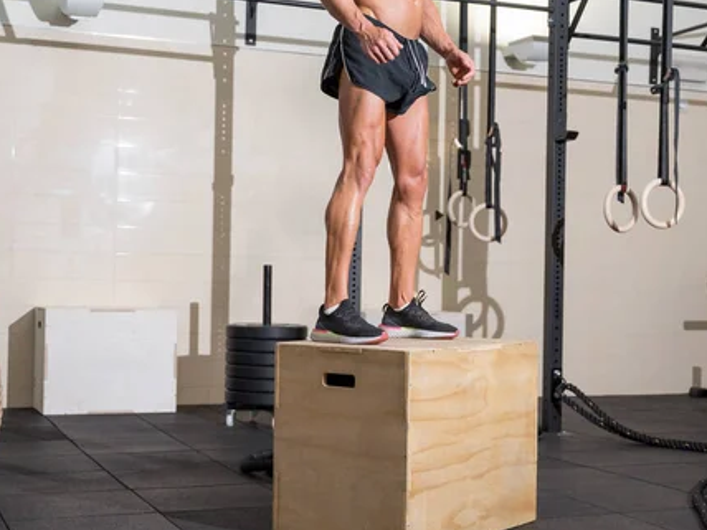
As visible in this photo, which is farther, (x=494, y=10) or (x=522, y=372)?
(x=494, y=10)

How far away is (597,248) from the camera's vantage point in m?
7.41

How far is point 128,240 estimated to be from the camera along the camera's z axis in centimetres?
645

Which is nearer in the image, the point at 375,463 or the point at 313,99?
the point at 375,463

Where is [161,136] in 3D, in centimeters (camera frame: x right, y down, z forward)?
(-108, -73, 651)

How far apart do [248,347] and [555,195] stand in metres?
1.68

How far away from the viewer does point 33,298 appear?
20.6 feet

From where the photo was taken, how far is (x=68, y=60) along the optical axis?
633cm

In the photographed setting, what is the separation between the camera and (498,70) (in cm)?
716

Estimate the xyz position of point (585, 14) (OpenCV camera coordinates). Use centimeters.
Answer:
(150, -162, 736)

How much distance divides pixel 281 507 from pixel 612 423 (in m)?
2.44

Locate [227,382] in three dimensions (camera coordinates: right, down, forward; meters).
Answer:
(-0.63, 0.58, 5.73)

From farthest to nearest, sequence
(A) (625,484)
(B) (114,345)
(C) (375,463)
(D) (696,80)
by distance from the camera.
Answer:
(D) (696,80)
(B) (114,345)
(A) (625,484)
(C) (375,463)

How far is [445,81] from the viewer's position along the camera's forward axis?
23.3 ft

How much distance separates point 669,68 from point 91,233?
3238mm

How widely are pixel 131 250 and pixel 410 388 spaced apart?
3776 mm

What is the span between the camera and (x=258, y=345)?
18.4ft

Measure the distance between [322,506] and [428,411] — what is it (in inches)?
16.2

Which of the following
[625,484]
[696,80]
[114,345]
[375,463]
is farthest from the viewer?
[696,80]

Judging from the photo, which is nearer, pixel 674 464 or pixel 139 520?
pixel 139 520

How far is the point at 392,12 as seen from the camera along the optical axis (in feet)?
11.3

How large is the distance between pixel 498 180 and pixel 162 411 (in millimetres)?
2159

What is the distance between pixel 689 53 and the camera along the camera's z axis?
25.1 feet
